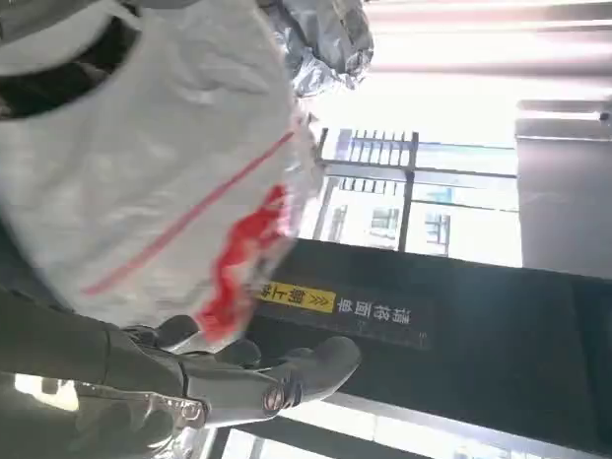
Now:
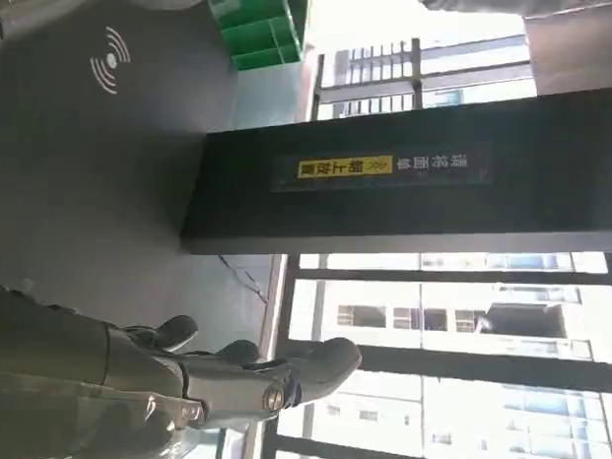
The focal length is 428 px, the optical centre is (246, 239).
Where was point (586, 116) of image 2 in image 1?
[534, 301]
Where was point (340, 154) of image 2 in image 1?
[285, 278]
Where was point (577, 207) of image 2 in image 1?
[508, 402]
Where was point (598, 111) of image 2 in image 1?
[546, 298]
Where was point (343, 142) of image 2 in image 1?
[292, 266]
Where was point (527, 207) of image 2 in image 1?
[459, 389]
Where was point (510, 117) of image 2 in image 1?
[461, 282]
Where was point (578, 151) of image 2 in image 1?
[520, 337]
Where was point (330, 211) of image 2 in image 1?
[261, 340]
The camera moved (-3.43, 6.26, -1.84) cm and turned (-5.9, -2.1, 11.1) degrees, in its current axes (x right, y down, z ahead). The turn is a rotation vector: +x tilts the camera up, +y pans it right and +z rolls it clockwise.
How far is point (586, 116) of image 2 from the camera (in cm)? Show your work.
Same point in image 1: (534, 301)
Lens distortion: small
With the camera's turn undone = (534, 301) rotated by (5.9, 2.1, -11.1) degrees = (559, 199)
Shift in y = 199 − 116 = 83 px
Pixels from centre = 199 − 239 = -40 px
Depth = (focal length × move down − pixels from centre × move ahead) / shift = (428 × 6.26 − (-40) × (-1.84)) / 83 = (2679.28 − 73.6) / 83 = 2605.68 / 83 = 31.4 cm
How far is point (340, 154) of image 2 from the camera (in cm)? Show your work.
Same point in image 1: (285, 278)
Lens distortion: small
With the camera's turn undone = (285, 278) rotated by (5.9, 2.1, -11.1) degrees = (303, 224)
Shift in y = 224 − 154 = 70 px
Pixels from centre = 224 − 239 = -15 px
Depth = (focal length × move down − pixels from centre × move ahead) / shift = (428 × 6.26 − (-15) × (-1.84)) / 70 = (2679.28 − 27.6) / 70 = 2651.68 / 70 = 37.9 cm
